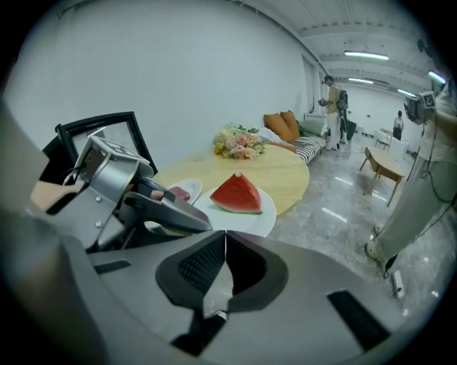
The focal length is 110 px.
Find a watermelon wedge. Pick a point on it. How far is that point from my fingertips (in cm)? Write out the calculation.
Where the fingertips would meet: at (222, 229), depth ≈ 10.7 cm
Watermelon wedge: at (237, 192), depth ≈ 17.1 cm
Forward = object depth − fingertip depth = 17.1 − 10.7 = 6.4 cm
Right of the fingertips ≈ 2.1 cm
Down from the fingertips ≈ -3.3 cm
Distance = √(forward² + right² + down²) = √(6.4² + 2.1² + (-3.3)²) = 7.5 cm
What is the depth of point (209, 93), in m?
0.87
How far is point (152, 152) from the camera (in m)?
0.80
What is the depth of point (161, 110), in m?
0.72
